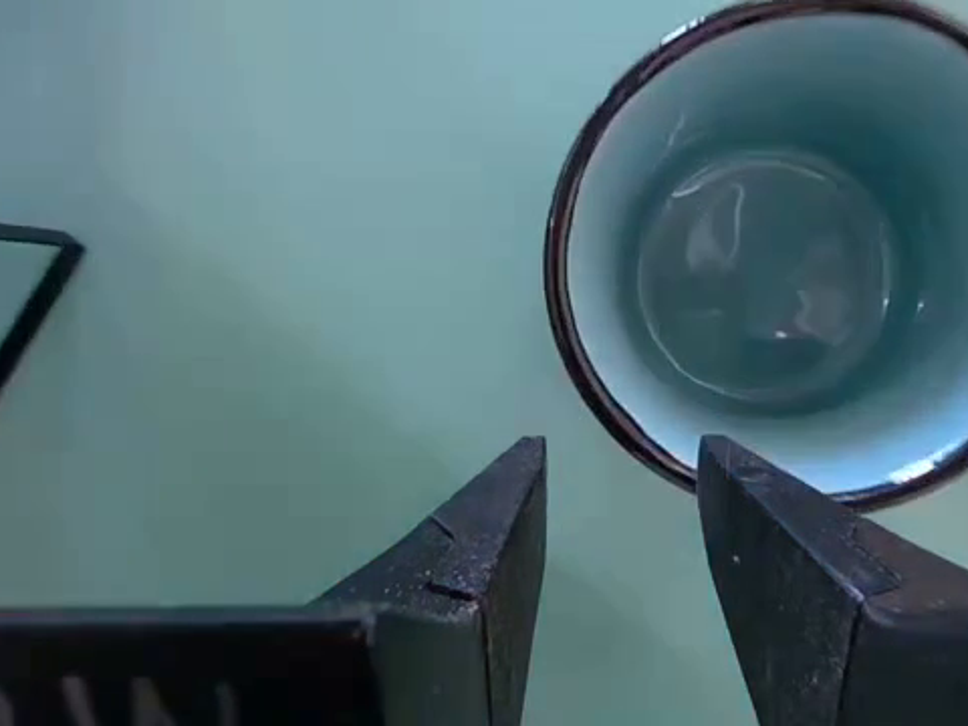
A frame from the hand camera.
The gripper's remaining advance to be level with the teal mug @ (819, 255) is 0.11 metres.
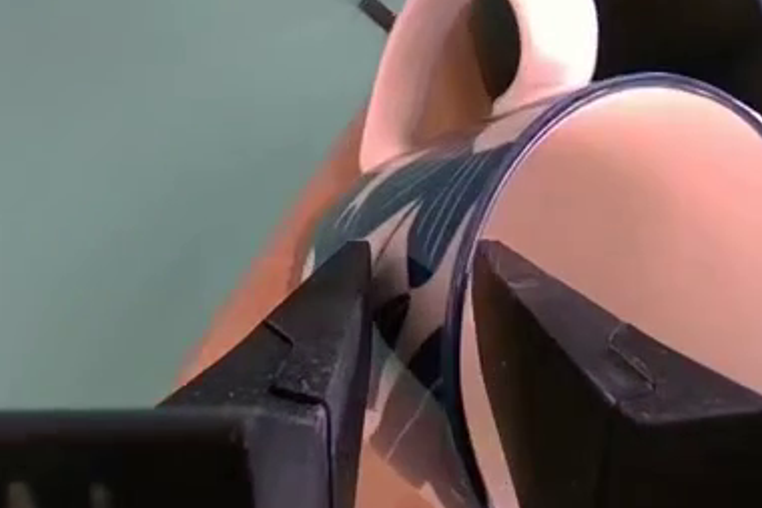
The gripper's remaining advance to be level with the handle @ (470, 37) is 0.04 metres.
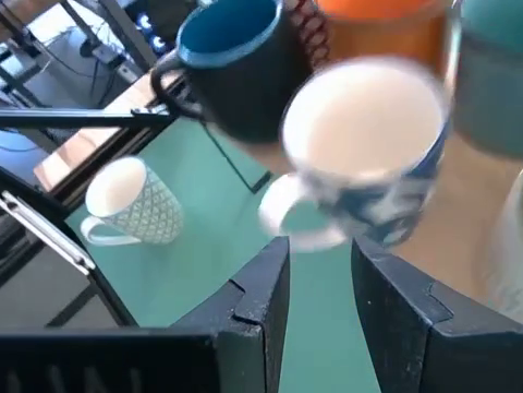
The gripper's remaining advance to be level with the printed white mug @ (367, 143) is 0.08 metres.
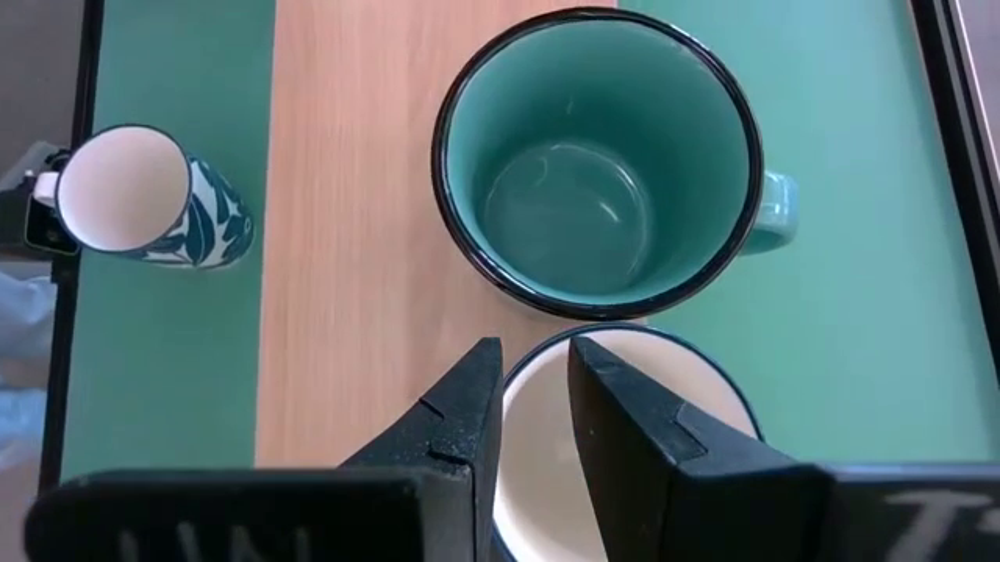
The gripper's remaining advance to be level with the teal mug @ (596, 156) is 0.17 metres.
